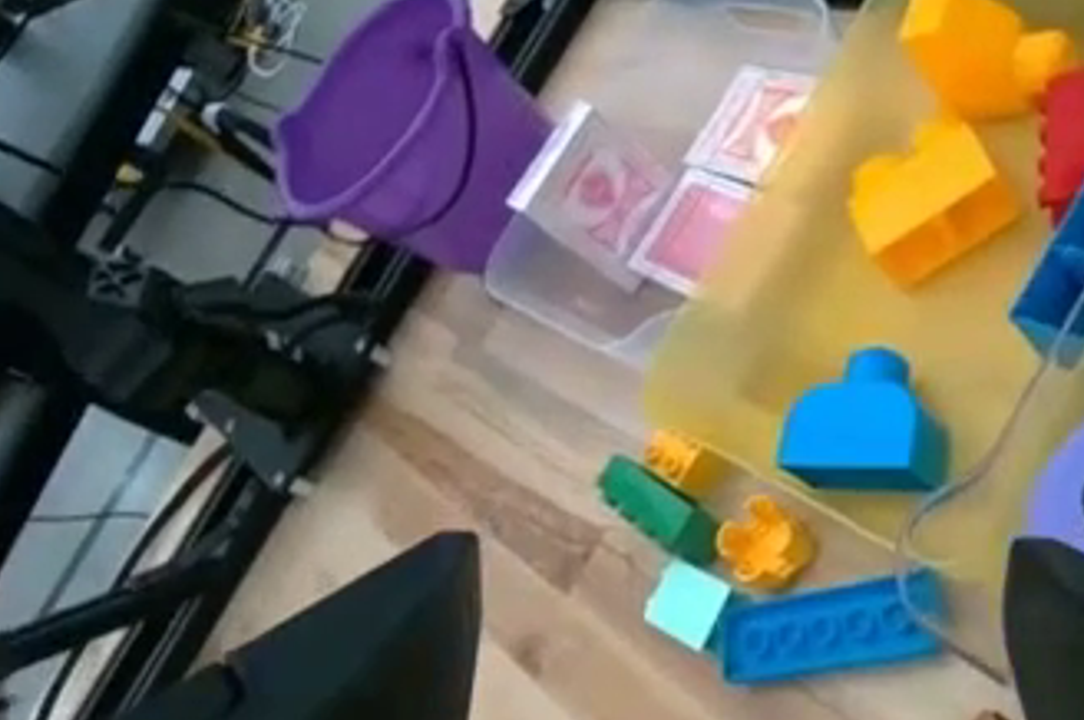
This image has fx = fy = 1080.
Q1. With the gripper opened to 200 millimetres, will the orange block near (933, 203) fit between the fingers?
a: No b: Yes
A1. b

Q2. Which would the camera see as farther away: the yellow block near (685, 460) or the red block near (1075, 110)?
a: the red block b: the yellow block
A2. b

Q3. What is the true 3D distance from the red block near (1075, 110) to the orange block near (933, 203)?
a: 43 millimetres b: 67 millimetres
A3. b

